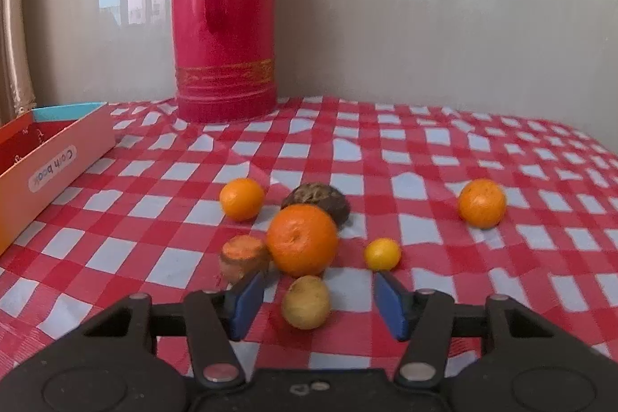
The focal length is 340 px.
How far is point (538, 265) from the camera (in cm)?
19.6
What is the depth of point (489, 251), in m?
0.214
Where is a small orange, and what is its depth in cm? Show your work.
Position in the image: (243, 195)
Opposite edges: (222, 207), (263, 191)
Span in pixels = sqrt((263 - 222)^2 + (207 - 191)^2) = 44 px
Real span: about 3.2 cm
Distance = focal length * real span / span in pixels = 340 * 3.2 / 44 = 24.7 cm
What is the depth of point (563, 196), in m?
0.284
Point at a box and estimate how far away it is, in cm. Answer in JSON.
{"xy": [38, 167], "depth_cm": 22.6}
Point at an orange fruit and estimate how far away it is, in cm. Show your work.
Position in the image: (302, 240)
Opposite edges: (267, 243), (337, 237)
Span in pixels = sqrt((337 - 267)^2 + (243 - 237)^2) = 70 px
Real span: about 4.0 cm
Distance = focal length * real span / span in pixels = 340 * 4.0 / 70 = 19.4 cm
